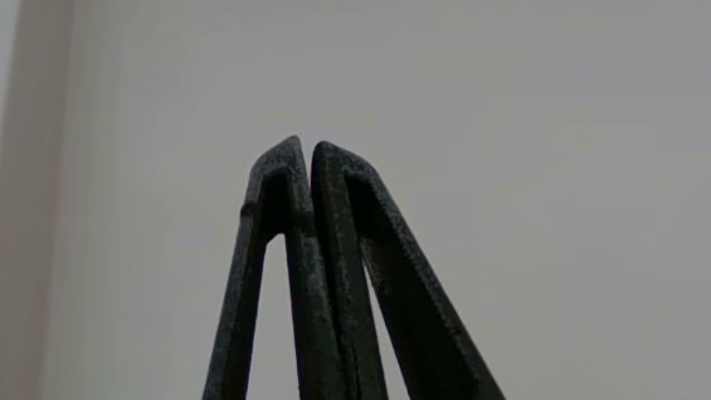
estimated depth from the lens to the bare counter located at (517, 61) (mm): 350
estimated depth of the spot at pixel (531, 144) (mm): 324
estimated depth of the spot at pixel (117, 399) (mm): 251
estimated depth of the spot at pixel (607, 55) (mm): 355
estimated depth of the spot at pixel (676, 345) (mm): 277
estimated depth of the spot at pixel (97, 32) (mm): 346
